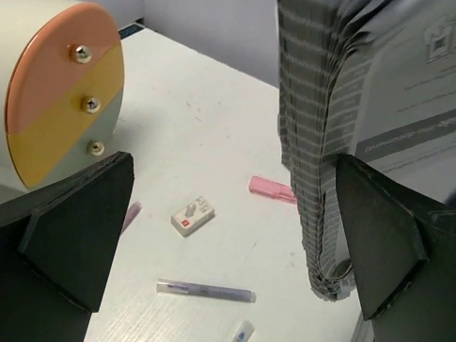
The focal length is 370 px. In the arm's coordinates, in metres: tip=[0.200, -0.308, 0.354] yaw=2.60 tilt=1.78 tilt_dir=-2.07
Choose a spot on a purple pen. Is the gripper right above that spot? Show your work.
Purple pen: at (207, 291)
Where the gripper would land: below the picture
Gap right in the picture ≈ 0.012 m
Gap up in the picture ≈ 0.110 m
Picture right, in the arm's axes = (cos(yaw), sin(yaw)) = (cos(2.60), sin(2.60)) = (-0.857, 0.516)
Picture up, in the arm's axes = (-sin(yaw), cos(yaw)) = (-0.516, -0.857)
Move = gap right · picture right + gap up · picture up = 0.012 · (-0.857, 0.516) + 0.110 · (-0.516, -0.857) = (-0.067, -0.088) m
New position = tip + move = (0.200, -0.308) + (-0.067, -0.088) = (0.133, -0.396) m
Length of the move = √((-0.067)² + (-0.088)²) = 0.111 m
Lined up (within 0.02 m)? 0.111 ≥ 0.02, so no
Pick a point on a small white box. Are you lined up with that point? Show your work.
Small white box: at (192, 214)
Where the gripper would land: below the picture
Gap right in the picture ≈ -0.019 m
Gap up in the picture ≈ 0.210 m
Picture right, in the arm's axes = (cos(yaw), sin(yaw)) = (cos(2.60), sin(2.60)) = (-0.857, 0.516)
Picture up, in the arm's axes = (-sin(yaw), cos(yaw)) = (-0.516, -0.857)
Move = gap right · picture right + gap up · picture up = -0.019 · (-0.857, 0.516) + 0.210 · (-0.516, -0.857) = (-0.092, -0.190) m
New position = tip + move = (0.200, -0.308) + (-0.092, -0.190) = (0.108, -0.498) m
Length of the move = √((-0.092)² + (-0.190)²) = 0.211 m
Lined up (within 0.02 m)? 0.211 ≥ 0.02, so no
